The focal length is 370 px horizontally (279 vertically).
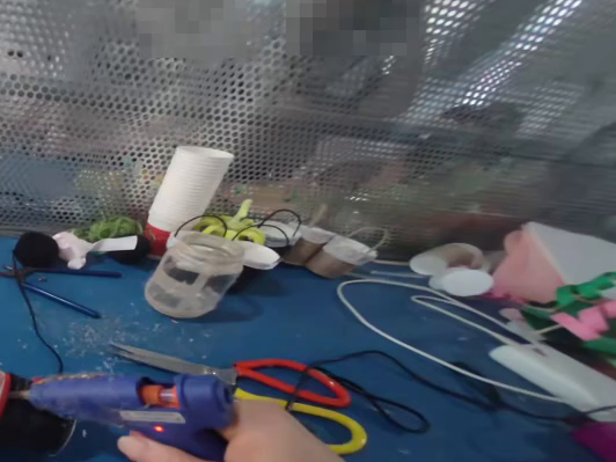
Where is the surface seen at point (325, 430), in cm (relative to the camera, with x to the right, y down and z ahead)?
(3.0, 21.9, 36.2)

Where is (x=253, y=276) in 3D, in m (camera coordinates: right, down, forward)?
(-0.056, 0.081, 0.653)

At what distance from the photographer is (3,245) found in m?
0.447

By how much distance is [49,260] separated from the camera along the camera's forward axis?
0.434 metres

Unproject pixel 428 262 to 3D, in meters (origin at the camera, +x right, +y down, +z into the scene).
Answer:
(0.186, 0.081, 0.925)

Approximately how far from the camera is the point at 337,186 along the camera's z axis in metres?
1.037

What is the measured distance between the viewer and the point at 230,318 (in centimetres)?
49.9

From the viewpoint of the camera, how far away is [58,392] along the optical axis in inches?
5.81

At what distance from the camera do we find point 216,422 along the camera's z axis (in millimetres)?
151

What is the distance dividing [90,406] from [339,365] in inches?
14.22

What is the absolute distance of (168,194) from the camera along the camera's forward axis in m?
0.545

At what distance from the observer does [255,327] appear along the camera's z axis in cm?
49.8

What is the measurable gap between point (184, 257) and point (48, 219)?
0.934 ft

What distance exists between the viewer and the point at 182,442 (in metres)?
0.158
